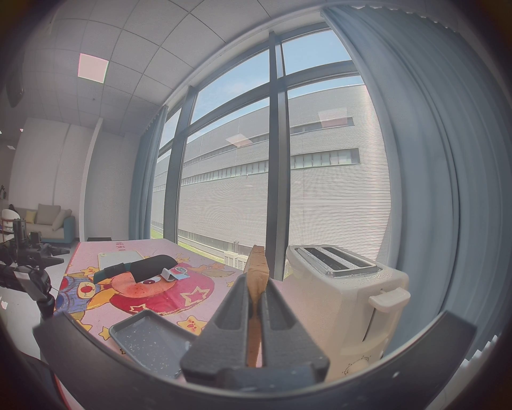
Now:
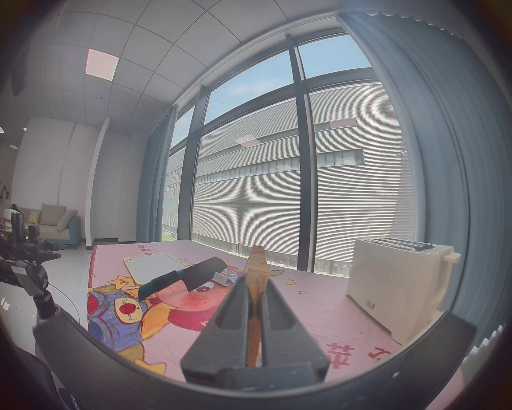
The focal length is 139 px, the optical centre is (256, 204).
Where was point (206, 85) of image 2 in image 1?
[194, 85]
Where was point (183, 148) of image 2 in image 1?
[170, 149]
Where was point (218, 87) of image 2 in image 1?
[205, 86]
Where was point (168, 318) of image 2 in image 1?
[112, 300]
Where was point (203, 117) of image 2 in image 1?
[190, 117]
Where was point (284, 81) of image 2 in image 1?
[263, 79]
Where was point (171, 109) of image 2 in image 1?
[161, 109]
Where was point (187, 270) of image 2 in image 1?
[134, 264]
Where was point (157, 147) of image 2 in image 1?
[147, 147]
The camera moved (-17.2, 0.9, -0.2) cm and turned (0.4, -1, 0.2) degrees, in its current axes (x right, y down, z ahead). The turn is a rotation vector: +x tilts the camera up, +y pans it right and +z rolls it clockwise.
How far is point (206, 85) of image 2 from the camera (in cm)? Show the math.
Match in image 1: (194, 85)
Lens distortion: too large to triangulate
Depth by eye ~ 170.9 cm
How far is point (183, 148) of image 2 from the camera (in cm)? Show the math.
Match in image 1: (170, 149)
Lens distortion: too large to triangulate
Depth by eye ~ 181.6 cm
